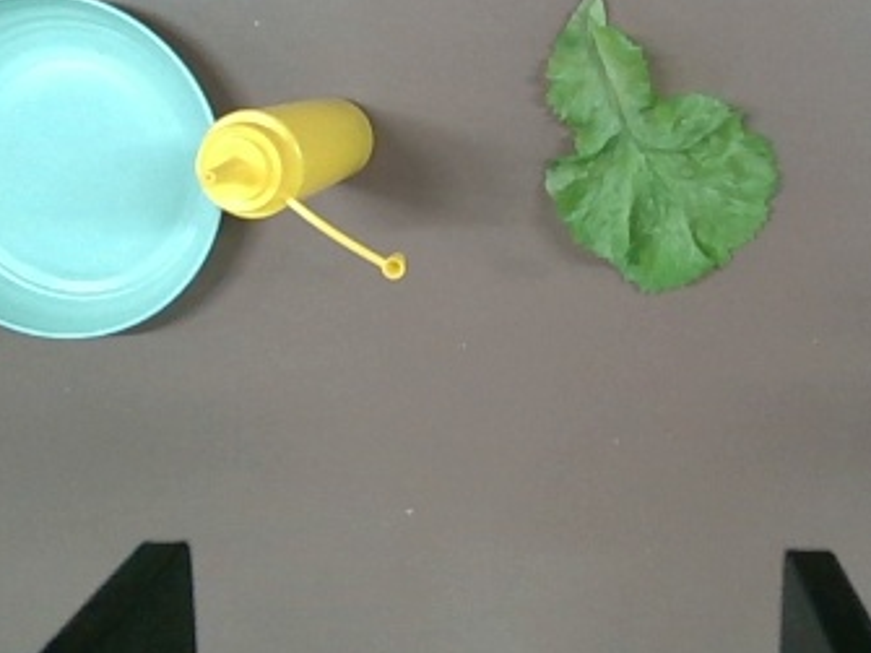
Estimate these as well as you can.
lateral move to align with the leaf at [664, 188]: Right: 7.1 cm.
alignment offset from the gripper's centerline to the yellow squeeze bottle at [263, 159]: Left: 11.4 cm, up: 4.8 cm.
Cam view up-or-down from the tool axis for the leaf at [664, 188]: Up.
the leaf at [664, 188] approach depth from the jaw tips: 40.7 cm.
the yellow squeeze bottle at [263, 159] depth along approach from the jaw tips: 27.2 cm.
